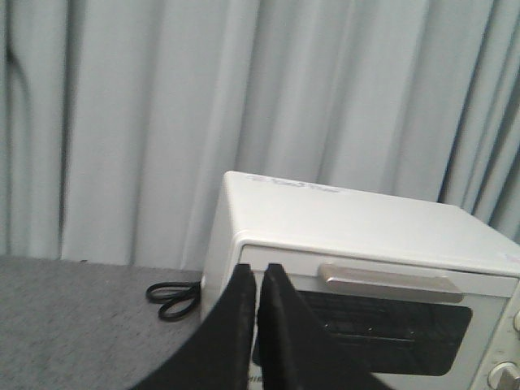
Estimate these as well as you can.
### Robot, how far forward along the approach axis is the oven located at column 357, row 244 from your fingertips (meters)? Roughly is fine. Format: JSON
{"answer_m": 0.24}

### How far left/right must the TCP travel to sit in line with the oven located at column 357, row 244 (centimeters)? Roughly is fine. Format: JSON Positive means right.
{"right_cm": 10}

